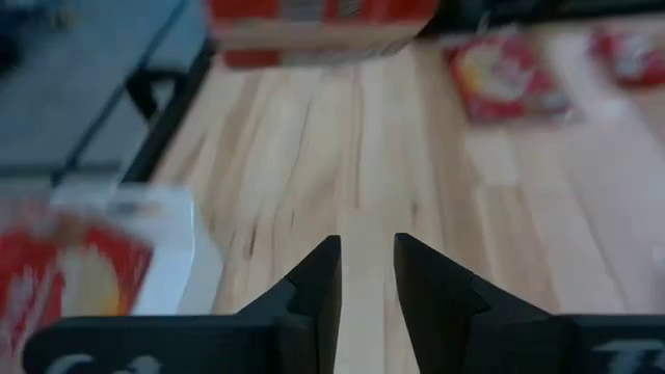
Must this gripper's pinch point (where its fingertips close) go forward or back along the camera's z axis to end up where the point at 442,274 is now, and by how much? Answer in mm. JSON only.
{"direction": "back", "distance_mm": 35}

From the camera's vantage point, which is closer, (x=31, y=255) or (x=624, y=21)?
(x=31, y=255)

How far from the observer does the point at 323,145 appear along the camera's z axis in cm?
39.8

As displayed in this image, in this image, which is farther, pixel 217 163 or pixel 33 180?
pixel 33 180

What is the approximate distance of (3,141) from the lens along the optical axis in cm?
190.7

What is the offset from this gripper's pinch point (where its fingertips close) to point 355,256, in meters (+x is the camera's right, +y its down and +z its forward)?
(0.008, 0.040, 0.194)

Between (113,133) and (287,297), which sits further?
(113,133)

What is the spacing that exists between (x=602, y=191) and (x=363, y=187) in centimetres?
22.2

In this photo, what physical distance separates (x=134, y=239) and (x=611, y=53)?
0.570 metres

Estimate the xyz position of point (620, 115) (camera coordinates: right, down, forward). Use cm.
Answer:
(31.0, -8.1, 36.1)

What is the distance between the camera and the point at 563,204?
0.306m

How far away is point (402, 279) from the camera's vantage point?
0.095m

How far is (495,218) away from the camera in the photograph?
1.010 feet

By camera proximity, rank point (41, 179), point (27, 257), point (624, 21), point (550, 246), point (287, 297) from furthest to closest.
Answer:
point (41, 179) > point (624, 21) > point (550, 246) > point (27, 257) > point (287, 297)

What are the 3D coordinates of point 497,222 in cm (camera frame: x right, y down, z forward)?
(14.7, 3.0, 30.5)

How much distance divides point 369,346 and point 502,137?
263mm

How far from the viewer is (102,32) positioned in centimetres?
277.1

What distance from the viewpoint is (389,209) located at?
33.1cm

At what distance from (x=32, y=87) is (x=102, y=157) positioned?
1189mm

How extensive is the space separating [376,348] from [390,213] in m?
0.124

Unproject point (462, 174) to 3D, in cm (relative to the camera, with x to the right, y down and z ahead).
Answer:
(13.1, -1.7, 34.6)

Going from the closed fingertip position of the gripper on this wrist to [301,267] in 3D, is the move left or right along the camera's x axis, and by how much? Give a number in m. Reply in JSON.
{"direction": "left", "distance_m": 0.018}

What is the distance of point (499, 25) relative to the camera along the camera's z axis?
49.9 cm

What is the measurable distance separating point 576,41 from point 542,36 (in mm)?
42

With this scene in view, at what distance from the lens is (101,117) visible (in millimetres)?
1944

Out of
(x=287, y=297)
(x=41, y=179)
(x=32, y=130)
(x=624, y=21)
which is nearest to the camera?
(x=287, y=297)

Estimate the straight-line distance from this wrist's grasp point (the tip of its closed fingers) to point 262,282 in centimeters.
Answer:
21.3
